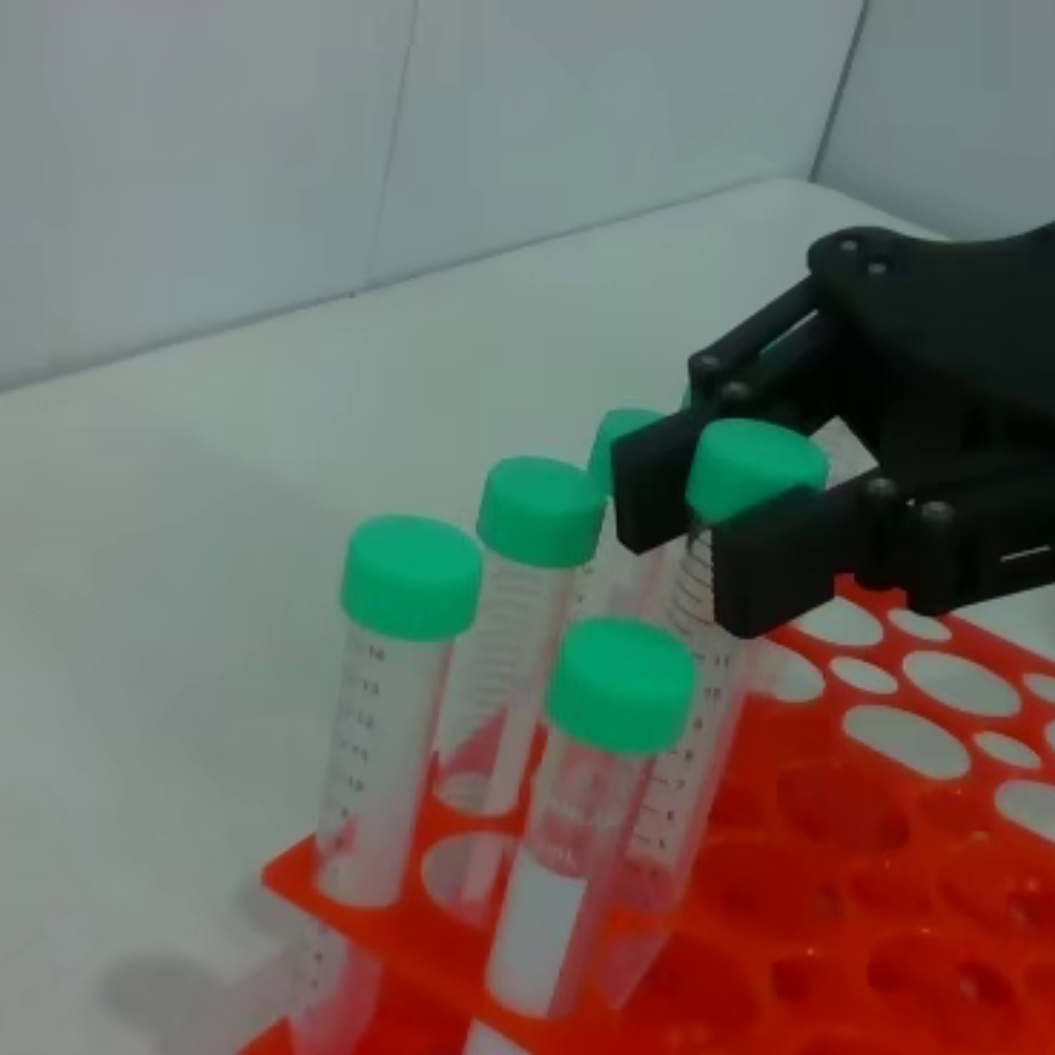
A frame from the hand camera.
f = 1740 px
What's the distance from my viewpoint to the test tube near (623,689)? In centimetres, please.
23.9 cm

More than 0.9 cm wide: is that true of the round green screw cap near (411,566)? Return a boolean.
true

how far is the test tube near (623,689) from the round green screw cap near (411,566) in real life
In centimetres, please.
3.6 cm

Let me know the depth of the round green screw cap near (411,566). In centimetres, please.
24.7 cm

